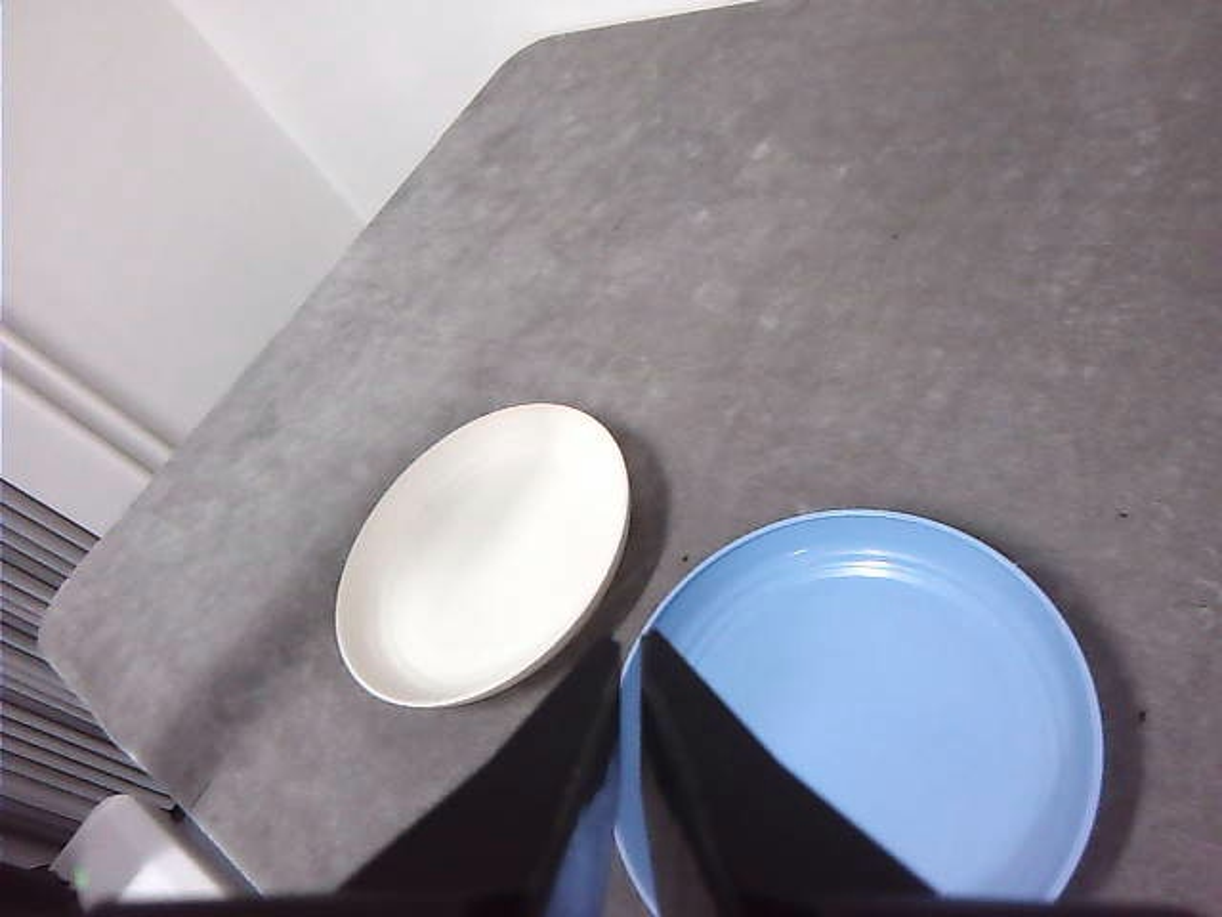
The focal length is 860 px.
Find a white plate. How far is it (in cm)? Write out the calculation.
Location: (485, 554)
Endpoints: (359, 682), (607, 433)
Apparent size = sqrt((607 - 359)**2 + (682 - 433)**2) = 351 px
Physical size ~ 19.4 cm
Distance from the camera = focal length * physical size / apparent size = 860 * 19.4 / 351 = 47.5 cm
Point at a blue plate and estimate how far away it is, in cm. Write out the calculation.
Location: (902, 667)
Endpoints: (750, 534), (1089, 831)
Apparent size = sqrt((1089 - 750)**2 + (831 - 534)**2) = 451 px
Physical size ~ 17.7 cm
Distance from the camera = focal length * physical size / apparent size = 860 * 17.7 / 451 = 33.8 cm
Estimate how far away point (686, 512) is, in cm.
47.2
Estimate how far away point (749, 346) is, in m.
0.526
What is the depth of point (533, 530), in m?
0.508
